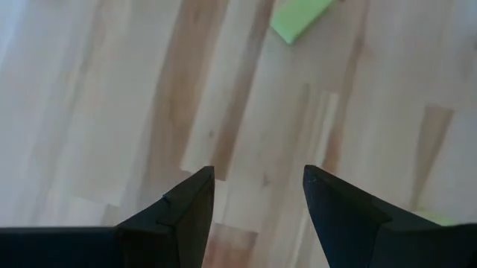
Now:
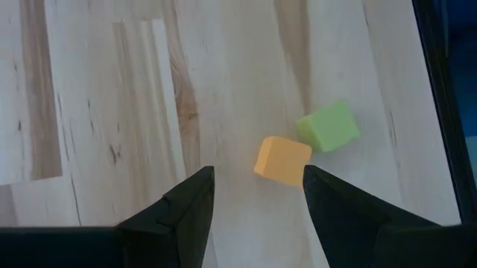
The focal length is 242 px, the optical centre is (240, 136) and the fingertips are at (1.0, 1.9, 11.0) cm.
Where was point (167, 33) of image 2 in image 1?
[337, 106]
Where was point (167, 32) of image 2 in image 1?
[338, 106]
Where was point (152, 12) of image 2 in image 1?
[333, 87]
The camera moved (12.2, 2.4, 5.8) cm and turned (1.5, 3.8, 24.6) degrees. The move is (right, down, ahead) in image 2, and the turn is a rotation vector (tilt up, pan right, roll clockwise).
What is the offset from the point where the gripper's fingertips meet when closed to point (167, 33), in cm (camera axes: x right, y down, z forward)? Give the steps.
In image 1: (337, 106)
Lens distortion: small
Without the rotation = (337, 106) rotated by (-1.5, -3.8, -24.6) degrees = (300, 80)
Shift in x = 300 − 167 = 133 px
Pixels from centre = 300 − 240 = 60 px
Depth = (focal length × move right − pixels from centre × move ahead) ÷ shift = (242 × 12.2 − 60 × 5.8) ÷ 133 = (2952.4 − 348) ÷ 133 = 2604.4 ÷ 133 = 19.6 cm
Right of the camera = (x − centre x) × depth ÷ focal length = (167 − 240) × 19.6 ÷ 242 = -5.9 cm
Down from the camera = (y − centre y) × depth ÷ focal length = (33 − 136) × 19.6 ÷ 242 = -8.3 cm
Offset = (right, down, depth) − fingertips = (-5.9, -8.3, 19.6) − (1.0, 1.9, 11.0) = (-6.9, -10.2, 8.6) cm
Would closing now pinch that exact spot? no
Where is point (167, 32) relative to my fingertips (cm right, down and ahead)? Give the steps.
In image 1: (338, 106)
Lens distortion: small
Without the rotation = (338, 106) rotated by (-1.5, -3.8, -24.6) degrees = (301, 79)
Shift in x = 301 − 167 = 134 px
Pixels from centre = 301 − 240 = 61 px
Depth = (focal length × move right − pixels from centre × move ahead) ÷ shift = (242 × 12.2 − 61 × 5.8) ÷ 134 = (2952.4 − 353.8) ÷ 134 = 2598.6 ÷ 134 = 19.4 cm
Right of the camera = (x − centre x) × depth ÷ focal length = (167 − 240) × 19.4 ÷ 242 = -5.9 cm
Down from the camera = (y − centre y) × depth ÷ focal length = (32 − 136) × 19.4 ÷ 242 = -8.3 cm
Offset = (right, down, depth) − fingertips = (-5.9, -8.3, 19.4) − (1.0, 1.9, 11.0) = (-6.9, -10.2, 8.4) cm
Would closing now pinch that exact spot? no
